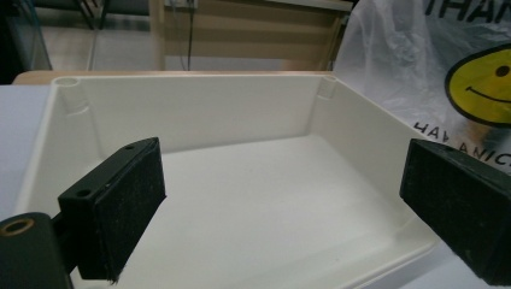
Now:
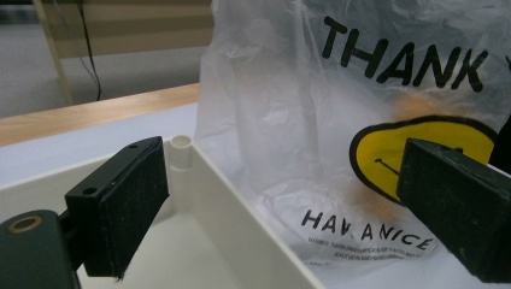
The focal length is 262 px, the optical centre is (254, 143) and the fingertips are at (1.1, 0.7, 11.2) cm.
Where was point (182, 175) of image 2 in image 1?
[325, 102]
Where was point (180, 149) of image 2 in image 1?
[330, 82]
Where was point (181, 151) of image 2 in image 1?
[330, 83]
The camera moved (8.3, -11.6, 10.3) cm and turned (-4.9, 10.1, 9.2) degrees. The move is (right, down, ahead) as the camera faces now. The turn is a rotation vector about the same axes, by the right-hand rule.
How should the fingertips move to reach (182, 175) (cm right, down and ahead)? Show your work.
In image 1: (325, 102)
Lens distortion: small
Without the rotation = (325, 102) rotated by (4.9, -10.1, -9.2) degrees = (269, 73)
Disparity in y = 73 - 175 = -102 px
Pixels from centre = 73 - 143 = -70 px
Depth = (focal length · move down - pixels from centre · move ahead) / disparity = (262 · (-11.6) - (-70) · 10.3) / (-102) = (-3039.2 - (-721)) / (-102) = -2318.2 / (-102) = 22.7 cm
Right of the camera = (x - centre x) · depth / focal length = (182 - 254) · 22.7 / 262 = -6.2 cm
Down from the camera = (y - centre y) · depth / focal length = (175 - 143) · 22.7 / 262 = 2.8 cm
Offset = (right, down, depth) - fingertips = (-6.2, 2.8, 22.7) - (1.1, 0.7, 11.2) = (-7.3, 2.1, 11.5) cm
Between the fingers? no
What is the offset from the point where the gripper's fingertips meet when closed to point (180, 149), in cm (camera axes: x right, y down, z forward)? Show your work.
In image 1: (330, 82)
Lens distortion: small
Without the rotation = (330, 82) rotated by (4.9, -10.1, -9.2) degrees = (271, 52)
Disparity in y = 52 - 149 = -97 px
Pixels from centre = 52 - 143 = -91 px
Depth = (focal length · move down - pixels from centre · move ahead) / disparity = (262 · (-11.6) - (-91) · 10.3) / (-97) = (-3039.2 - (-937.3)) / (-97) = -2101.9 / (-97) = 21.7 cm
Right of the camera = (x - centre x) · depth / focal length = (180 - 254) · 21.7 / 262 = -6.1 cm
Down from the camera = (y - centre y) · depth / focal length = (149 - 143) · 21.7 / 262 = 0.5 cm
Offset = (right, down, depth) - fingertips = (-6.1, 0.5, 21.7) - (1.1, 0.7, 11.2) = (-7.2, -0.2, 10.5) cm
Between the fingers? no
